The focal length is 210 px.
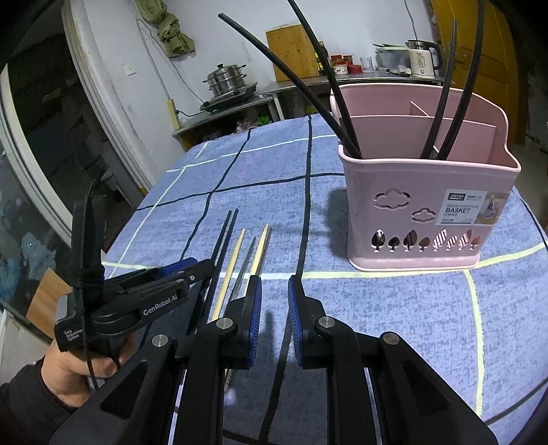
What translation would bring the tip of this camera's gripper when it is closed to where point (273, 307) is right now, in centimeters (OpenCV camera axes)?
(0.0, 3.2, 4.9)

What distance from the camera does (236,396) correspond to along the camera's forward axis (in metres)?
0.128

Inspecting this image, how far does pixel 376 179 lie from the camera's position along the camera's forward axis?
4.38 inches

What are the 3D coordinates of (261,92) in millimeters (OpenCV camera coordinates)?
(-64, -787, 1017)

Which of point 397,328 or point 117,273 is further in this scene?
point 117,273

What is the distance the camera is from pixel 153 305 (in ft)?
0.410

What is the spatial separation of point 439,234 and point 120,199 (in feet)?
11.259

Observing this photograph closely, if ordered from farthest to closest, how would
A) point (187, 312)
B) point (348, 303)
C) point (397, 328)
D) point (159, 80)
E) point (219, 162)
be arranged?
1. point (159, 80)
2. point (219, 162)
3. point (187, 312)
4. point (348, 303)
5. point (397, 328)

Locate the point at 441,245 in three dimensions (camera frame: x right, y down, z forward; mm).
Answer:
(140, 13, 133)

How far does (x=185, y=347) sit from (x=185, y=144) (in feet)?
5.022

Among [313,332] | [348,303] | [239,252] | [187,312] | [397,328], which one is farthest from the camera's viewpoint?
[239,252]

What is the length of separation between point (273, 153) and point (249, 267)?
257 mm

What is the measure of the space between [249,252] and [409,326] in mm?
178

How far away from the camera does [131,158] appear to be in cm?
105.2

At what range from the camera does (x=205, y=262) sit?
0.705 feet

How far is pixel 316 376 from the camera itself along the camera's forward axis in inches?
4.94

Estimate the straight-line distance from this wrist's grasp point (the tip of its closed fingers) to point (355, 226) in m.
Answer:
0.079

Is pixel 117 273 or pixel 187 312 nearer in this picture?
pixel 187 312

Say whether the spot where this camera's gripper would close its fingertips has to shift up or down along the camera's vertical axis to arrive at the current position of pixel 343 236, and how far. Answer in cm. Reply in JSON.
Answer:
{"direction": "up", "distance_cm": 3.1}

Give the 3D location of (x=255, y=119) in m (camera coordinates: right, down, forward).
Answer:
(-0.103, -0.684, 1.171)

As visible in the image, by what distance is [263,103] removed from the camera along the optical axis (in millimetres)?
1041

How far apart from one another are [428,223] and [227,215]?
0.812 ft

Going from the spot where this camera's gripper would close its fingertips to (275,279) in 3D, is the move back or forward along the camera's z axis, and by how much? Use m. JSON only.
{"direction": "forward", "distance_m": 0.069}

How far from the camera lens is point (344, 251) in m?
0.196

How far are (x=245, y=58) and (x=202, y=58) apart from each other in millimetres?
358

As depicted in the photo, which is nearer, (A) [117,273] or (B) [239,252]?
(B) [239,252]

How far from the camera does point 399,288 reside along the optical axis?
150 millimetres
